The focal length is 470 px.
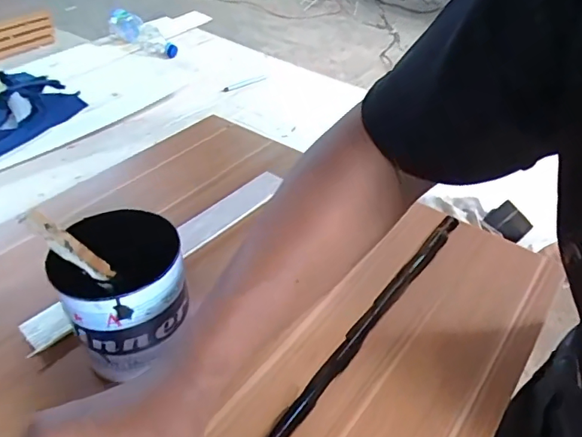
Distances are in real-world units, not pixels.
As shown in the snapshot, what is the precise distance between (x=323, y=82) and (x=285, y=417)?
38.69 inches

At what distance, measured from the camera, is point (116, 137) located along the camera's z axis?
103.2 cm

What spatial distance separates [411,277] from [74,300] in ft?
1.233

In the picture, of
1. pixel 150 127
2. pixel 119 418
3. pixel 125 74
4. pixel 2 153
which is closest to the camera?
pixel 119 418

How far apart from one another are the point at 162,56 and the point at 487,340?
124.0cm

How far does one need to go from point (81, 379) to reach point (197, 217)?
25.7 cm

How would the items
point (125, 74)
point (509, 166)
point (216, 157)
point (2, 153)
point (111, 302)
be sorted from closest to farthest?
point (509, 166), point (111, 302), point (216, 157), point (2, 153), point (125, 74)

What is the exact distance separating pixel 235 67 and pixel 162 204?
73.9 centimetres

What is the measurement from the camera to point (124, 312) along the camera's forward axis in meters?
0.390

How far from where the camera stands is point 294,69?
1.299m

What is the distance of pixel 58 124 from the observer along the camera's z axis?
1.059m

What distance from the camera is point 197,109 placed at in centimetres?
113.9

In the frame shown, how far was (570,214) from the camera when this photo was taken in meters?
0.277

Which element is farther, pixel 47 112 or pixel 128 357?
pixel 47 112

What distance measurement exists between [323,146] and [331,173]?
30 millimetres

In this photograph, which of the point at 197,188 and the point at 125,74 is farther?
the point at 125,74

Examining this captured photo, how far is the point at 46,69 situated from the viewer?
1257 mm

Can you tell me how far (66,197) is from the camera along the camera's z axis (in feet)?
2.227

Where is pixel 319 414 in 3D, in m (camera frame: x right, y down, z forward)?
(0.027, 0.181, 0.433)

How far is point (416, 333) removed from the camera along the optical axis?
0.506m

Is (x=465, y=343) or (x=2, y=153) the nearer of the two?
(x=465, y=343)

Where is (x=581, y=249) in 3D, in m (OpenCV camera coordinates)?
(0.159, 0.017, 0.259)

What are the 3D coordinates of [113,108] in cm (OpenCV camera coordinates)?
(-43.0, -26.8, 115.4)
